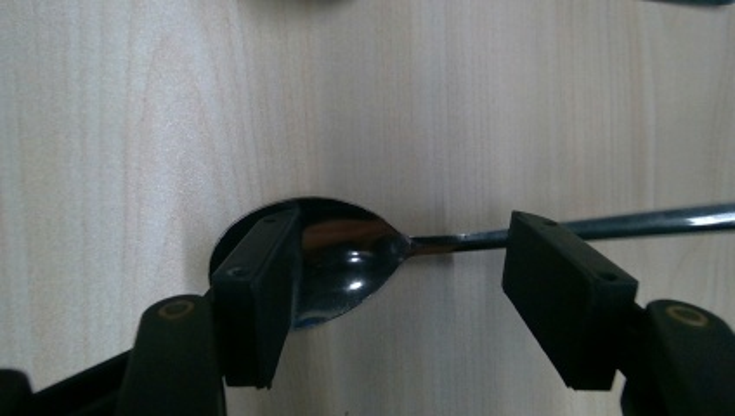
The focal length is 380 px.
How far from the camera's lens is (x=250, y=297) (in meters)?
0.064

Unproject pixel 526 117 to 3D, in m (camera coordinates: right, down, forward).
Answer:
(0.053, -0.030, 0.125)

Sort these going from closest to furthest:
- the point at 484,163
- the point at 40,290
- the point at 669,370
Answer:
the point at 669,370 < the point at 40,290 < the point at 484,163

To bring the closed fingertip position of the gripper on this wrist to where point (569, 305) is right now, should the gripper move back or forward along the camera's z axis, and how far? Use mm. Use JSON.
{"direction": "back", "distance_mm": 43}

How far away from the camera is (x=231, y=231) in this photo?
104 mm

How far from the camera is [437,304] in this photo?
0.121 metres

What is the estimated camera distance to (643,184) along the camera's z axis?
0.138 metres

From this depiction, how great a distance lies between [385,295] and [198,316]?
0.065 metres

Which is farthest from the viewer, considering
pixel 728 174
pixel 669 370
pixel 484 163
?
pixel 728 174

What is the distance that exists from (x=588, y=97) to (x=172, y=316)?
14.1cm

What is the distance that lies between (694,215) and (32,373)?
0.723 feet

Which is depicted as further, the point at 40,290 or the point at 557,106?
the point at 557,106

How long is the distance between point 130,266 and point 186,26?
0.065 metres

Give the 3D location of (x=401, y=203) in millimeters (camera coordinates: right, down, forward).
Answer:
(11, -1, 116)

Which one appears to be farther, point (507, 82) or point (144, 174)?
point (507, 82)

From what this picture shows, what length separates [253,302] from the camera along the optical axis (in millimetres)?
65

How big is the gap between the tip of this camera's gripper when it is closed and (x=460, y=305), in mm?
35

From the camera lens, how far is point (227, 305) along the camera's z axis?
6.5 centimetres

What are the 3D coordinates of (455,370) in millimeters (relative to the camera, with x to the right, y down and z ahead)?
(29, 54, 124)

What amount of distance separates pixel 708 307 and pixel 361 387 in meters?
0.143

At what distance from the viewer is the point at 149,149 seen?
0.323 ft

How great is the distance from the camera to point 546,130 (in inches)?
5.00

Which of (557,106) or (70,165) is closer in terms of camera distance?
(70,165)

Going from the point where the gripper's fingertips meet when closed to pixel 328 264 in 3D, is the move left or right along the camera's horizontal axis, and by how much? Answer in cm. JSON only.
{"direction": "left", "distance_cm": 1.8}

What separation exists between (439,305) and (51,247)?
109 mm

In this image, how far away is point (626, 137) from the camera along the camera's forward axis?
13.5cm

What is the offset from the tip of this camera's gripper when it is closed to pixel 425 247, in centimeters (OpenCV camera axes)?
(1.0, 0.6, 0.6)
